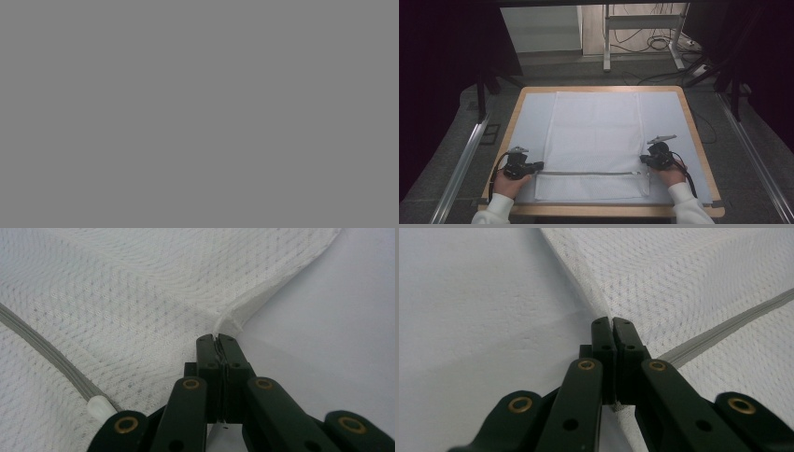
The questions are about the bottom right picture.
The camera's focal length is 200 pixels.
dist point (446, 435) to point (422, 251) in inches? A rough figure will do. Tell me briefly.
I'd say 4 inches.

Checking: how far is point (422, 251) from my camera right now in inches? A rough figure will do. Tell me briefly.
It's 4 inches away.

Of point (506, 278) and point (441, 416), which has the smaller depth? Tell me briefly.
It looks like point (441, 416) is nearer.

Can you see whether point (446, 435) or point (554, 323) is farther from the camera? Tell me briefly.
I'd go with point (554, 323).

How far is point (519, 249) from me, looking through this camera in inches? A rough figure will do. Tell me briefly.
Depth: 5 inches.

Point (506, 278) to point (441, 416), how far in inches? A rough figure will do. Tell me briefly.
Just about 3 inches.

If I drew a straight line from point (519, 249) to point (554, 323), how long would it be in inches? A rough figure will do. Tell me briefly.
I get 2 inches.

